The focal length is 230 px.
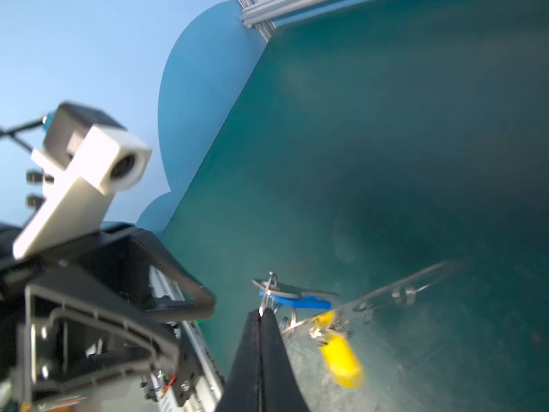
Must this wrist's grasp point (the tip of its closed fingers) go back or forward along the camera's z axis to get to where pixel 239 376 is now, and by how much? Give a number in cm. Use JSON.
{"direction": "back", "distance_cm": 3.2}

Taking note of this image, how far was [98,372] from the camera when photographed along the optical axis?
0.400ft

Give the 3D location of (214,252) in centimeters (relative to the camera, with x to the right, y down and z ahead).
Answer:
(-13.0, 9.1, 49.9)

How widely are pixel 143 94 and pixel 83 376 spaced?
600 mm

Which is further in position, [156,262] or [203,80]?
[203,80]

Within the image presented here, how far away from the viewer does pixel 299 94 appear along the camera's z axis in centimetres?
50.6

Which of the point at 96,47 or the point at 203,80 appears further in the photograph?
the point at 203,80

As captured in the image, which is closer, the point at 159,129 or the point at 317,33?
the point at 317,33

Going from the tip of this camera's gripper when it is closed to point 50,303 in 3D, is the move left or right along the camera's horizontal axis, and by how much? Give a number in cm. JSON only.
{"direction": "left", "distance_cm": 10.3}

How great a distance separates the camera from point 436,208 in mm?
291

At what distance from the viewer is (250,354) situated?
7.2 cm

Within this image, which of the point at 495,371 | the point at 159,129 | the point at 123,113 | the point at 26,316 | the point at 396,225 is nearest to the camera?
the point at 26,316

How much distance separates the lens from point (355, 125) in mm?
393

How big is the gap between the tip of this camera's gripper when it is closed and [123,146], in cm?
10.8

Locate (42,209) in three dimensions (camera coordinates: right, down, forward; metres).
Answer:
(-0.125, 0.002, 0.115)

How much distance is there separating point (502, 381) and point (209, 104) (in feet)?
2.38

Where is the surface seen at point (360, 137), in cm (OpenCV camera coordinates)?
(13.9, -10.7, 38.2)

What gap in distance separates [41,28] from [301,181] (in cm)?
57.9

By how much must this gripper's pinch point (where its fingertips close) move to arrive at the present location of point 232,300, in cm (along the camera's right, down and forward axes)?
(-7.0, 11.5, 32.9)

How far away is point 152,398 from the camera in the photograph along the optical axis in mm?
447

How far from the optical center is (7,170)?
437 millimetres

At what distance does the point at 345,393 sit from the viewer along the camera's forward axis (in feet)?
0.94

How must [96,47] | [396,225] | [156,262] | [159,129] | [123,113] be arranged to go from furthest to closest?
[159,129]
[123,113]
[96,47]
[396,225]
[156,262]

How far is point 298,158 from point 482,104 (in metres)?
0.26

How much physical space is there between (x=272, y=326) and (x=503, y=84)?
0.39 meters

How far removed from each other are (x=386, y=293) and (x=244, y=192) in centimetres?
31.8

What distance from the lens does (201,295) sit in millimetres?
164
